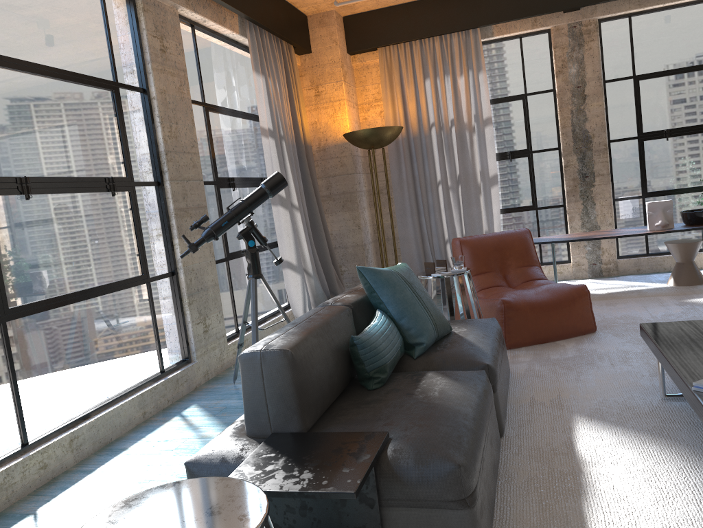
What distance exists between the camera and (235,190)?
17.2ft

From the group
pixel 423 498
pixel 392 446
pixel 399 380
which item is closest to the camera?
pixel 423 498

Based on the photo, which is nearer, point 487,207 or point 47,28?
point 47,28

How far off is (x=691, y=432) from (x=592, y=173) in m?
4.42

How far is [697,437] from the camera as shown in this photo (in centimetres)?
251

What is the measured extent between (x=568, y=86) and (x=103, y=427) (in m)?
5.55

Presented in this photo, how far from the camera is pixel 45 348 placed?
10.1 feet

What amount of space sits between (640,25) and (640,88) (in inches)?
24.7

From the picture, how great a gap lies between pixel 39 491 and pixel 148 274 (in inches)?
58.9

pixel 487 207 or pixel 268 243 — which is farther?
pixel 487 207

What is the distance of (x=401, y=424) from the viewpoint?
207 centimetres

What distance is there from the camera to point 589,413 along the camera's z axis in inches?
114

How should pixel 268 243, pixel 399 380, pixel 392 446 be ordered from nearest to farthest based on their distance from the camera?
1. pixel 392 446
2. pixel 399 380
3. pixel 268 243

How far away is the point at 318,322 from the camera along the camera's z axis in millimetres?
2477

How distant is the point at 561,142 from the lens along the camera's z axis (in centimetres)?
656

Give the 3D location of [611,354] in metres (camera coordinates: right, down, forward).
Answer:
(1.62, 0.56, 3.79)

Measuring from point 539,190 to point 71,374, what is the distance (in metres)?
5.21

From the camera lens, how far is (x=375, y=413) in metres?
2.21

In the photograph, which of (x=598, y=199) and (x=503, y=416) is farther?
(x=598, y=199)

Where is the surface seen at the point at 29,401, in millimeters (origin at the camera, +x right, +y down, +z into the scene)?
(-1568, 668, 2968)

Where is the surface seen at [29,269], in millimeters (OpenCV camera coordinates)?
(-1609, 26, 3038)

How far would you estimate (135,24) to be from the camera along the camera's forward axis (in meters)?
4.05

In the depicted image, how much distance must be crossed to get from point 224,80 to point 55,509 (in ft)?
12.2
